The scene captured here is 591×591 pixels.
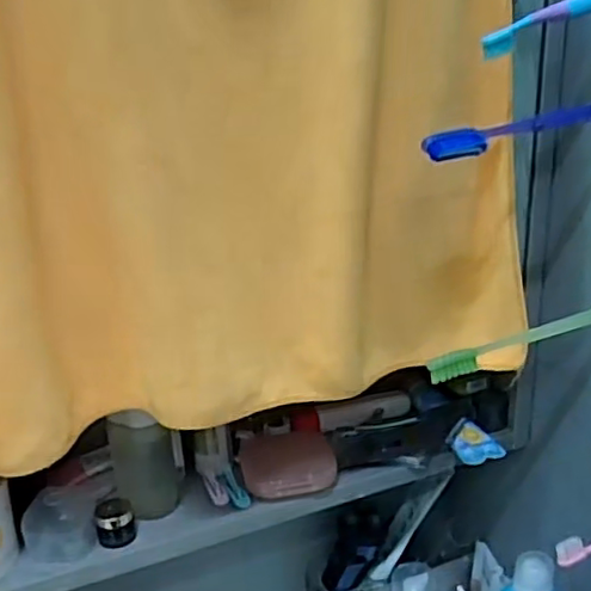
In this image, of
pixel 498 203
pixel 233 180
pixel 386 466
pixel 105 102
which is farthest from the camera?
pixel 386 466

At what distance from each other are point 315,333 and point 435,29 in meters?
0.227

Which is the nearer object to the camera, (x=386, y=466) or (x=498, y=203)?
(x=498, y=203)

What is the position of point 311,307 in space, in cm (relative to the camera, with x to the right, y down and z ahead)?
(1.1, 0.9, 52.1)

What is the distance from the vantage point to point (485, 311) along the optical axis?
58.1 centimetres

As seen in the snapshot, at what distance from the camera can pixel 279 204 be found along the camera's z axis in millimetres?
502

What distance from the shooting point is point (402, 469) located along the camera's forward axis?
0.641 m

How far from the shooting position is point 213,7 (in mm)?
457

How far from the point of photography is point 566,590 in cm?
67.7

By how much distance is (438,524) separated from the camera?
0.818 m

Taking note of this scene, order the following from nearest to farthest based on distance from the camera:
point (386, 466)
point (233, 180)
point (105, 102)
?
point (105, 102) < point (233, 180) < point (386, 466)

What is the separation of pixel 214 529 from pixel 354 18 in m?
0.393

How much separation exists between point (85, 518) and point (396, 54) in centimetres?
40.8

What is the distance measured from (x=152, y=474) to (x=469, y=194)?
1.097 ft

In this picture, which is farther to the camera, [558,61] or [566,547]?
[558,61]

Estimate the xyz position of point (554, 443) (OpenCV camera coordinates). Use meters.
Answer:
(0.242, 0.138, 0.669)

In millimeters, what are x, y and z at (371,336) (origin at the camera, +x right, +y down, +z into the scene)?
(58, 31, 559)

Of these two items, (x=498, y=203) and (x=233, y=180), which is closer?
(x=233, y=180)

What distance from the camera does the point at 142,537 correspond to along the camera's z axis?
585mm

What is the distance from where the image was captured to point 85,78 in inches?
17.04

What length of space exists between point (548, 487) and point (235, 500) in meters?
0.305

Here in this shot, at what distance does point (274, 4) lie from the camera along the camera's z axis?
0.473 metres

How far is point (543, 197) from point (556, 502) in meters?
0.291
